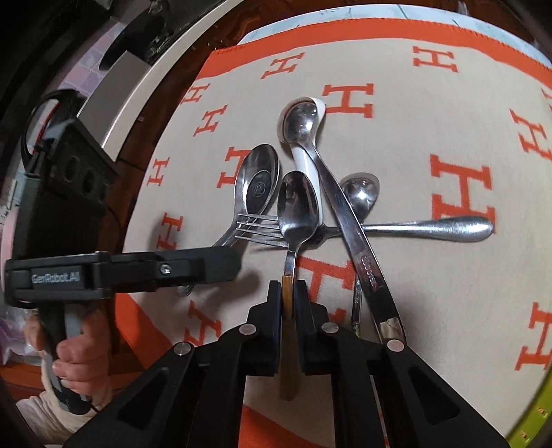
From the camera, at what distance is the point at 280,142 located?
0.531 feet

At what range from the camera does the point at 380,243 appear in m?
0.111

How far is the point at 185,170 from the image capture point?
0.222 metres

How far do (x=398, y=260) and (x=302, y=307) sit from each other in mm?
59

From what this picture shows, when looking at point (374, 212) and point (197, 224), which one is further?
point (197, 224)

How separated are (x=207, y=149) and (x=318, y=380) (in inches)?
9.38

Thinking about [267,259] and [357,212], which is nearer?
[357,212]

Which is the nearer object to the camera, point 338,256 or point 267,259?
point 338,256

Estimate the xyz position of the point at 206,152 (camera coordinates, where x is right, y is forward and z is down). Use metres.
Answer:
(-0.088, 0.210, -0.093)

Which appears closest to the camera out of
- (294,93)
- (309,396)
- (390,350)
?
(390,350)

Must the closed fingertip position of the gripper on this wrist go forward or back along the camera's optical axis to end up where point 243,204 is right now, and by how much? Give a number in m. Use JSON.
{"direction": "forward", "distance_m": 0.027}

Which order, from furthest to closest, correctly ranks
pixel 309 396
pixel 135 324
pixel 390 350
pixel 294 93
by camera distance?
pixel 135 324
pixel 294 93
pixel 309 396
pixel 390 350

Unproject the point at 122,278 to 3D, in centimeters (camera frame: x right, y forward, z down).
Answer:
(-6.4, 6.4, 1.7)

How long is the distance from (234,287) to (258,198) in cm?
6.7

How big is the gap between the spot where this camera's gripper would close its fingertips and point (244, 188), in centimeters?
8.5

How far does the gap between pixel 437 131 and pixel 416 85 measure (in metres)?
0.053

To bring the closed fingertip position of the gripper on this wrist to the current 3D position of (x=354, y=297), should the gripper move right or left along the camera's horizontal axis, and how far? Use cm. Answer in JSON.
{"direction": "right", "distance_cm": 3.7}

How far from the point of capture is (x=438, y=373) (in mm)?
76

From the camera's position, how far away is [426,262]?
96 mm

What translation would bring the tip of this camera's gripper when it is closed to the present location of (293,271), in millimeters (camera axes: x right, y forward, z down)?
(3, 0, -15)

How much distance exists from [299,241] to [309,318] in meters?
0.052

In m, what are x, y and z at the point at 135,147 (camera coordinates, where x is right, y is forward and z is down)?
(-0.295, 0.311, -0.173)

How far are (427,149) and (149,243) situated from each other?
0.981 ft

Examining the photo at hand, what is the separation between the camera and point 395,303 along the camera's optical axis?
10.0 cm

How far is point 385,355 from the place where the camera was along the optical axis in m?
0.061

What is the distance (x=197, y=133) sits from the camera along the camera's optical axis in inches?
9.15

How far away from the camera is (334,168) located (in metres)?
0.134
